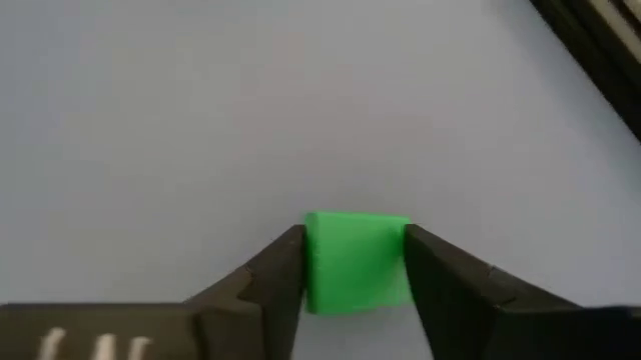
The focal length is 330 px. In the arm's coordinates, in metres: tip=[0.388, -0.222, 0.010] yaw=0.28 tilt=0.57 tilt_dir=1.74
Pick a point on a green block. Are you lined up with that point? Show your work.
Green block: pixel (357, 261)
Spot straight below the gripper: (352, 236)
Gap right in the image ≈ 0.000 m
Gap up in the image ≈ -0.008 m
Image right, in the arm's axes = (cos(yaw), sin(yaw)) = (cos(0.28), sin(0.28)) = (0.961, 0.276)
Image up, in the arm's axes = (-sin(yaw), cos(yaw)) = (-0.276, 0.961)
Move = gap right × image right + gap up × image up = 0.000 × (0.961, 0.276) + (-0.008) × (-0.276, 0.961) = (0.002, -0.008) m
Target = tip + move = (0.388, -0.222) + (0.002, -0.008) = (0.390, -0.230) m
Distance to move = √(0.002² + (-0.008)²) = 0.008 m
Lined up (within 0.02 m)? 0.008 < 0.02, so yes
